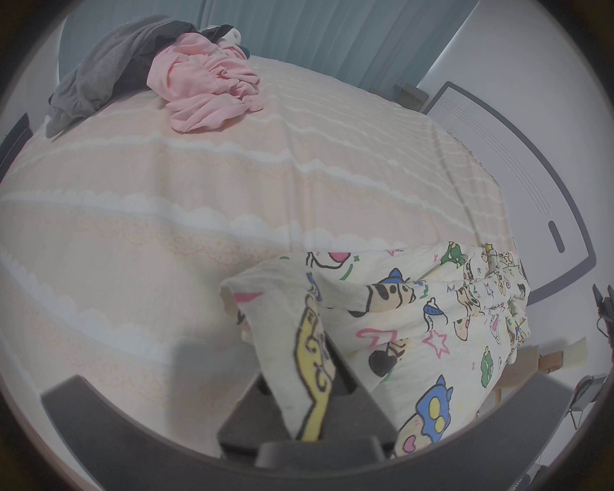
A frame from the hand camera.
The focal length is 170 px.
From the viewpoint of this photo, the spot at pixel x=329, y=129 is 20.7 centimetres away.
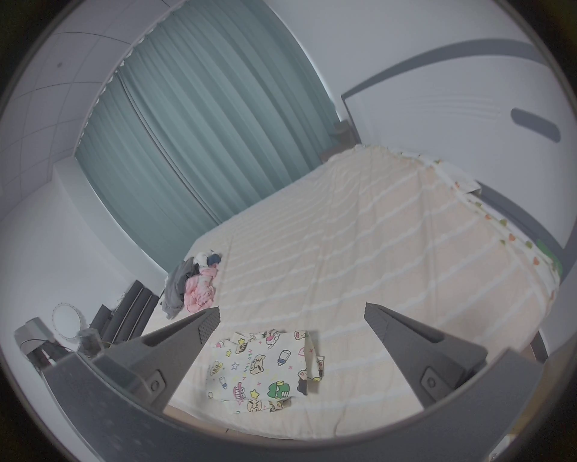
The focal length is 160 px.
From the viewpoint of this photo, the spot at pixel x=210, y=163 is 144.7 centimetres away.
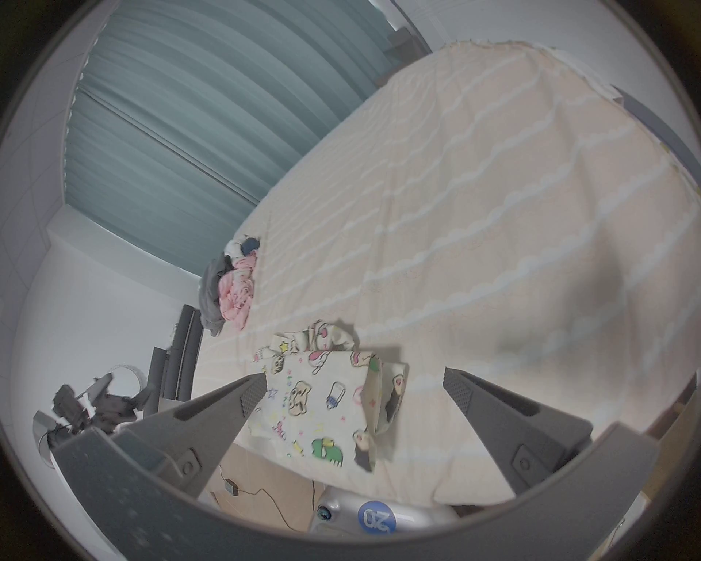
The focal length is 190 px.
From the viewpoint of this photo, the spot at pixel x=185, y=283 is 205.5 centimetres away.
